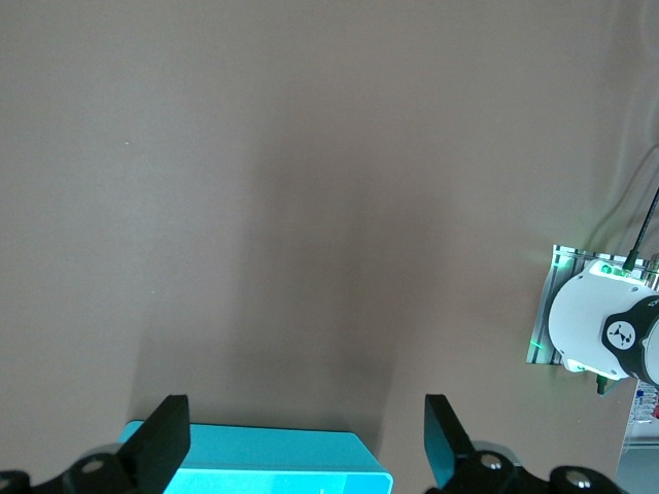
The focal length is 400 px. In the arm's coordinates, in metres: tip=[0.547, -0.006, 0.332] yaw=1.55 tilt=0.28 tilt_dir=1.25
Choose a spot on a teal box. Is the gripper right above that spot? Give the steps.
Teal box: at (250, 460)
Going straight down, the gripper lands at: (250, 258)
Error right in the picture ≈ -0.017 m
Error up in the picture ≈ -0.218 m
Picture right, in the arm's axes = (cos(yaw), sin(yaw)) = (cos(1.55), sin(1.55)) = (0.021, 1.000)
Picture up, in the arm's axes = (-sin(yaw), cos(yaw)) = (-1.000, 0.021)
Move = error right * picture right + error up * picture up = -0.017 * (0.021, 1.000) + (-0.218) * (-1.000, 0.021) = (0.218, -0.022) m
Goal = tip + move = (0.547, -0.006) + (0.218, -0.022) = (0.765, -0.028) m
Distance to move = sqrt(0.218^2 + (-0.022)^2) = 0.219 m
Lined up (within 0.02 m)? 0.219 >= 0.02, so no
